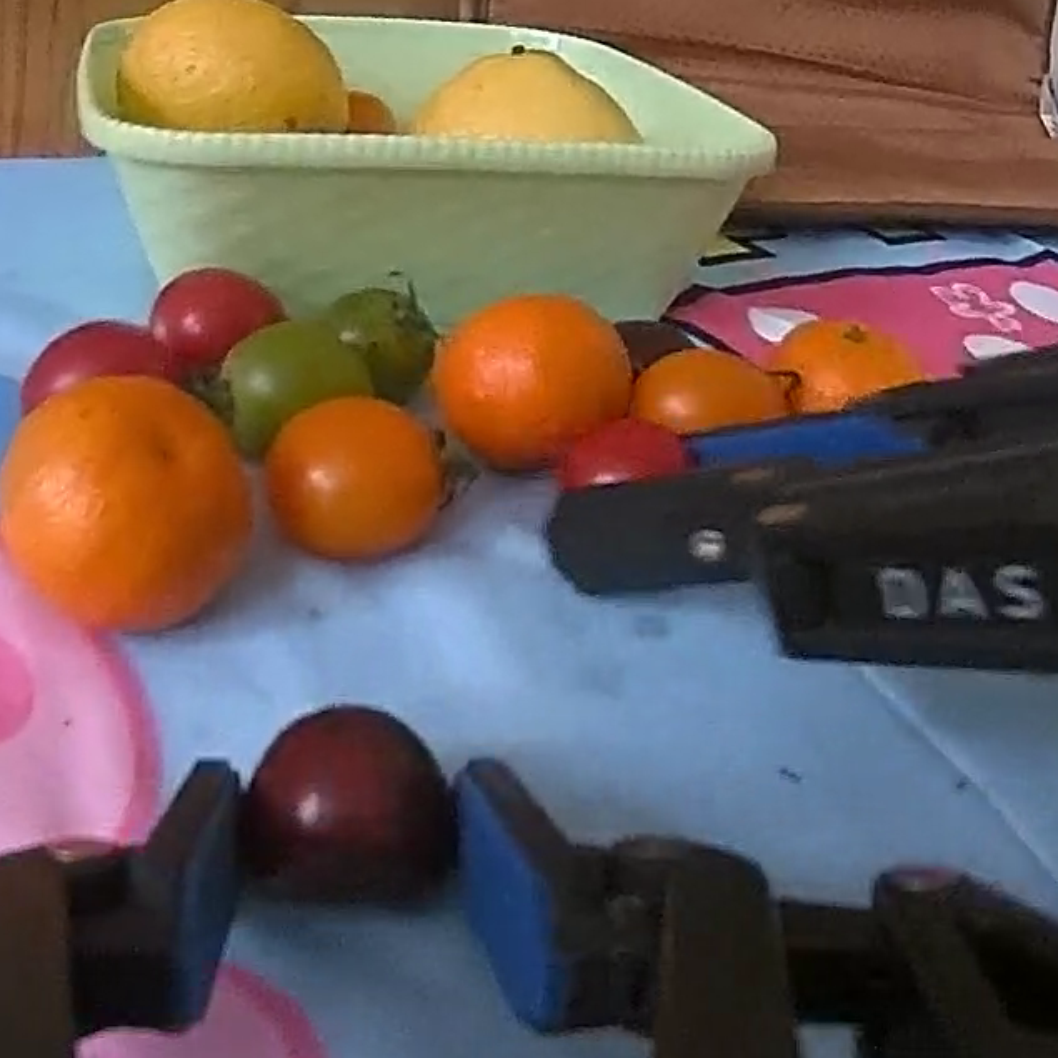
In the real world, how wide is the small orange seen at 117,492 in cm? about 4.1 cm
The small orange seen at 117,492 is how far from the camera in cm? about 18.5 cm
